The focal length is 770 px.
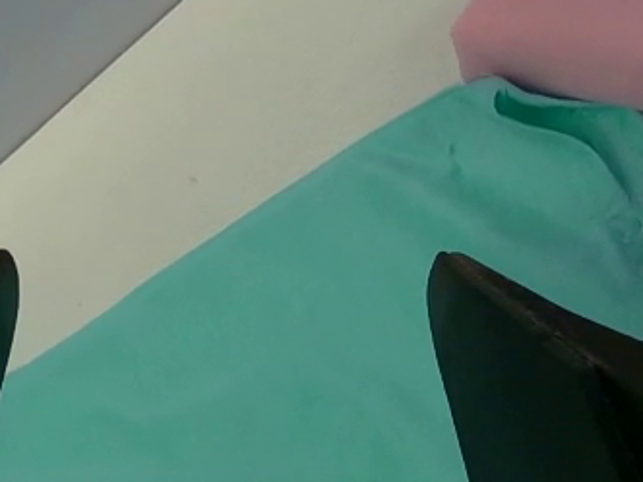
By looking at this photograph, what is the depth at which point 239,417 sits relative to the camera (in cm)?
32.8

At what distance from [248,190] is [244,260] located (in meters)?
0.031

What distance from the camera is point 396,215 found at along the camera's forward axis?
29.6 cm

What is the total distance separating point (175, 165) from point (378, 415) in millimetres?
152

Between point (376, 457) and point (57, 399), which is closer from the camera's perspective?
point (376, 457)

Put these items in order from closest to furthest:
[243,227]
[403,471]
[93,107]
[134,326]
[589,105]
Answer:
1. [589,105]
2. [403,471]
3. [243,227]
4. [134,326]
5. [93,107]

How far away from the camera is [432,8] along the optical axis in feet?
0.963

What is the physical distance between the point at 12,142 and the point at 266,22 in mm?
199

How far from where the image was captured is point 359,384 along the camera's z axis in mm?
298

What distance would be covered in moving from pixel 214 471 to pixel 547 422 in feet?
0.841

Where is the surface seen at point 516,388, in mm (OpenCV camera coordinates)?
(26, 19, 108)

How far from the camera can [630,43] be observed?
0.730 ft

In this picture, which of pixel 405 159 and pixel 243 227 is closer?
pixel 405 159

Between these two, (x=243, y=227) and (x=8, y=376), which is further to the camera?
(x=8, y=376)

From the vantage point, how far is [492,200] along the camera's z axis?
0.901 ft

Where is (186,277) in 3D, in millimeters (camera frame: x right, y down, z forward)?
(-62, 17, 352)

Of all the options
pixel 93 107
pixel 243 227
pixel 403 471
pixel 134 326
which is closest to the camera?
pixel 403 471

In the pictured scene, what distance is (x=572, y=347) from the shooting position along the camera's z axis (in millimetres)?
98

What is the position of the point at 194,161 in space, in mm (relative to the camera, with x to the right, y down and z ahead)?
(-60, -38, 357)

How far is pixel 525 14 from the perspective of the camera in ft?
0.776

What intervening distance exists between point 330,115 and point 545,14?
0.347ft

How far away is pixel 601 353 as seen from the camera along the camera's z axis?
0.096 meters

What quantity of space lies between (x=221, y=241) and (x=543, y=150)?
0.476ft
